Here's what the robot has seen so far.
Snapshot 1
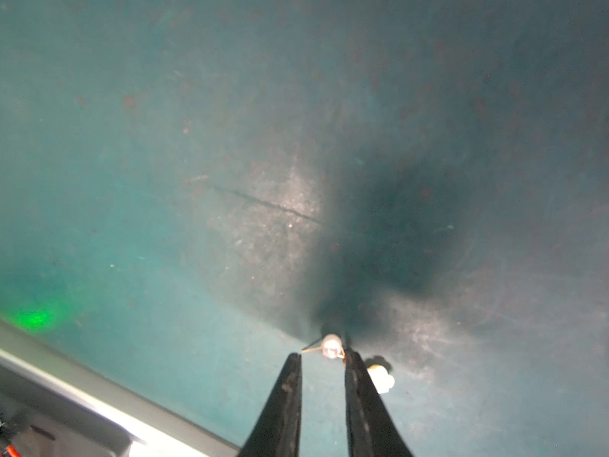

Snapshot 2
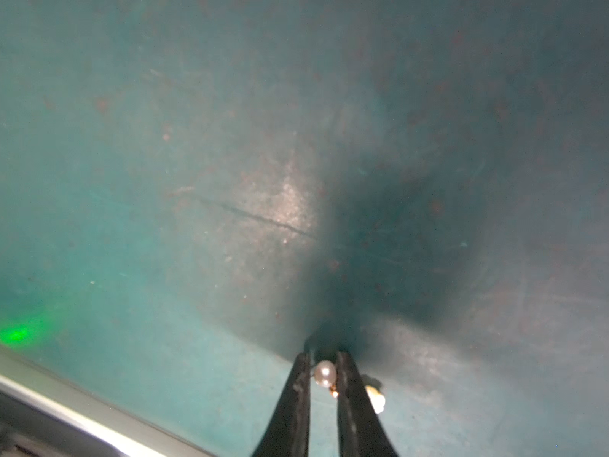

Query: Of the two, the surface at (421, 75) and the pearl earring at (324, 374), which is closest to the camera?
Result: surface at (421, 75)
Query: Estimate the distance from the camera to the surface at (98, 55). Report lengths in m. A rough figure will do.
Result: 0.07
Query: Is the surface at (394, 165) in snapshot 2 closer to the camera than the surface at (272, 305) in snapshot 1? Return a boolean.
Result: True
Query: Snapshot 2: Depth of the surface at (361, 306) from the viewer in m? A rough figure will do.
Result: 0.09
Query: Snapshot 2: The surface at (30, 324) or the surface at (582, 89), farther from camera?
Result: surface at (30, 324)
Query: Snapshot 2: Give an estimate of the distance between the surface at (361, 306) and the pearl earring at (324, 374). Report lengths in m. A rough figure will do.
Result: 0.03
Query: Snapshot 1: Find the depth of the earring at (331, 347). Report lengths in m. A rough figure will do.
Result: 0.10
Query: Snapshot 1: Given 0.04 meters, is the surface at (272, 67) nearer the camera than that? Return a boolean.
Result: False
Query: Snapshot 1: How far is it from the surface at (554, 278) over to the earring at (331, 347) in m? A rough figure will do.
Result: 0.08
